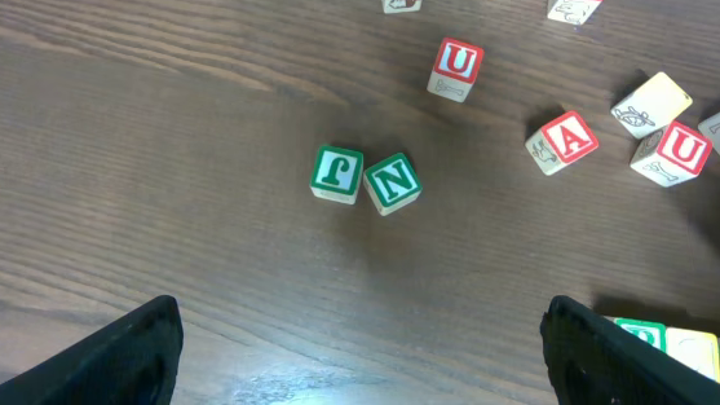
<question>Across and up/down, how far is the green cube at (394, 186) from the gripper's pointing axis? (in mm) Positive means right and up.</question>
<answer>(24, -56)</answer>
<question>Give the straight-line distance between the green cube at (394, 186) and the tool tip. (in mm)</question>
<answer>180</answer>
